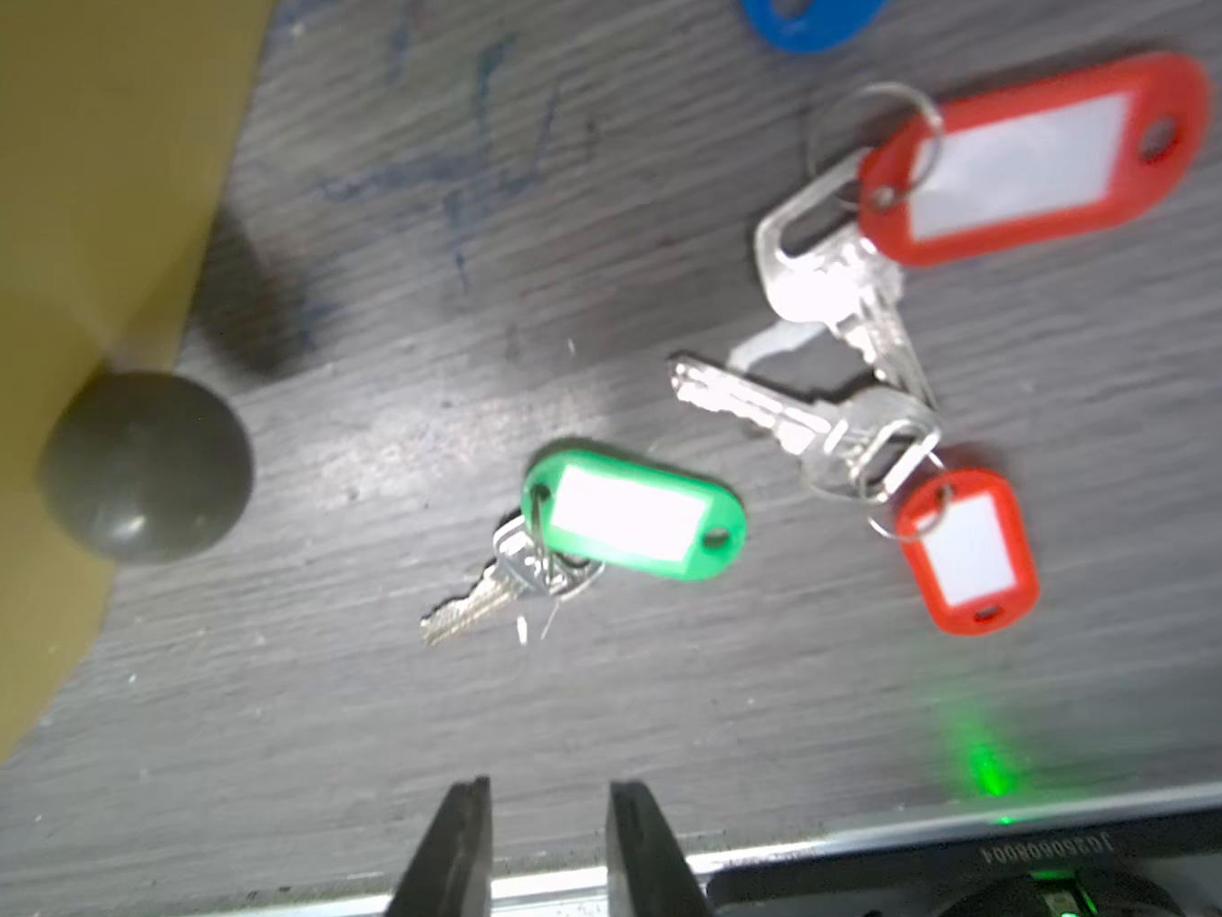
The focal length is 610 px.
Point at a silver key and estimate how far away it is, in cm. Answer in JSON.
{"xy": [528, 573], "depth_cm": 14.1}
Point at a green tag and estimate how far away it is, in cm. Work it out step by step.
Pixel: (636, 516)
Edge pixels: (523, 490), (743, 541)
Apparent size = √((743 - 523)² + (541 - 490)²) = 226 px
Actual size ≈ 4.8 cm
Distance = focal length · actual size / apparent size = 610 · 4.8 / 226 = 13.0 cm
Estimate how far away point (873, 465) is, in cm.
12.2
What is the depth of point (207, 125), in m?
0.087
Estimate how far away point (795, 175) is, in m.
0.096
